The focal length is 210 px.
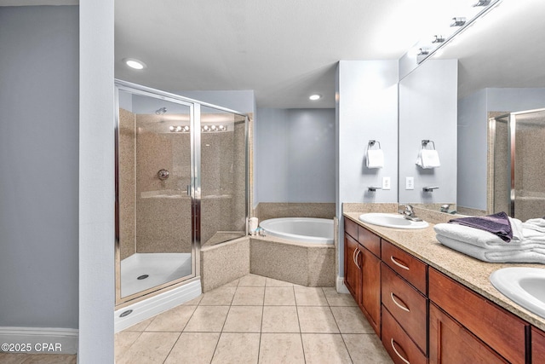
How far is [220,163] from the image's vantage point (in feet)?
8.34

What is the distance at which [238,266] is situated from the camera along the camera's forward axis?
2.40 metres

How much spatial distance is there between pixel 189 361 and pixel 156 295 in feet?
2.33

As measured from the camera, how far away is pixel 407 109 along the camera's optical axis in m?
1.96

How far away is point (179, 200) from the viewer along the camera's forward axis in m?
2.31

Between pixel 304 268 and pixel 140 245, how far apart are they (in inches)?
72.2

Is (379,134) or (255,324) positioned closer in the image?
(255,324)

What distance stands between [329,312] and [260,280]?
0.85 meters

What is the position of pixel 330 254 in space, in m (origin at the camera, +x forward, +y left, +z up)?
(2.22, -0.62, -0.77)

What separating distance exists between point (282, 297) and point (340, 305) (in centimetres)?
53

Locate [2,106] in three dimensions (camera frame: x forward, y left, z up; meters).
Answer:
(1.40, 1.81, 0.50)

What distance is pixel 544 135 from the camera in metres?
0.93

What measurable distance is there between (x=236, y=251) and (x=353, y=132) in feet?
5.94

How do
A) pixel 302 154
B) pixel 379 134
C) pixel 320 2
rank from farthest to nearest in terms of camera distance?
pixel 302 154 > pixel 379 134 > pixel 320 2

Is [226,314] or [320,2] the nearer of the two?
[320,2]

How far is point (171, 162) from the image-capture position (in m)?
2.31

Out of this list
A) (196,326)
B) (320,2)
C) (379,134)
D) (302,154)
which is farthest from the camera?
(302,154)

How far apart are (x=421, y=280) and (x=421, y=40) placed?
74.9 inches

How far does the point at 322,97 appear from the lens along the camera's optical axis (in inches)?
119

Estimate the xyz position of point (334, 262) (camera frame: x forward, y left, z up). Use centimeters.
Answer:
(222, -66, -85)

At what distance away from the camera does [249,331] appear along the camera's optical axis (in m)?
1.58

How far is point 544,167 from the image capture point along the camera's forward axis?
0.92 m
